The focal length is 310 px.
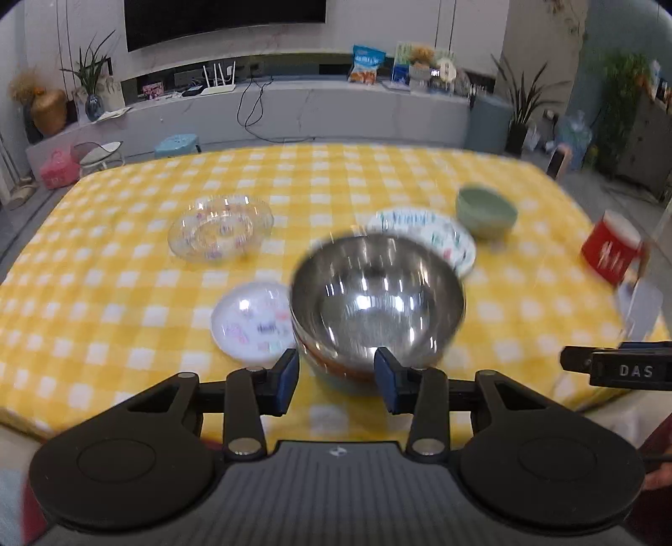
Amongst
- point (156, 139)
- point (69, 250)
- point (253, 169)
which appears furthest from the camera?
point (156, 139)

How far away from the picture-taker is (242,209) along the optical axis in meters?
0.432

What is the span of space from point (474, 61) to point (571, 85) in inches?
35.73

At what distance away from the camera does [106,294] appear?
0.312 meters

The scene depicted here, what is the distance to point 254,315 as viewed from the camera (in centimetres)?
30.6

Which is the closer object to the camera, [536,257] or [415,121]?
[536,257]

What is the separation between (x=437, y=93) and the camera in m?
1.569

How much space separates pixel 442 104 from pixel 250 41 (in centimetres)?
117.8

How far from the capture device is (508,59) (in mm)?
1472

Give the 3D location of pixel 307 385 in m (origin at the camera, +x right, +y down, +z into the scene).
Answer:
(-0.027, 0.091, 0.261)

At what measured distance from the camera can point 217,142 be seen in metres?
1.580

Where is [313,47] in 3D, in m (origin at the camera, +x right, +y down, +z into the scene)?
(-0.147, -1.350, 1.459)

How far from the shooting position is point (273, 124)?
5.124 feet

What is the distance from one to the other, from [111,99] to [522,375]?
2331 millimetres

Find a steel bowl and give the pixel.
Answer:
(378, 298)

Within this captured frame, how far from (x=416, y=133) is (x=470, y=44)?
0.761m

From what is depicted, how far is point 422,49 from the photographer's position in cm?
144.9

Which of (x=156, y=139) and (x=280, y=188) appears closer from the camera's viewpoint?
(x=280, y=188)
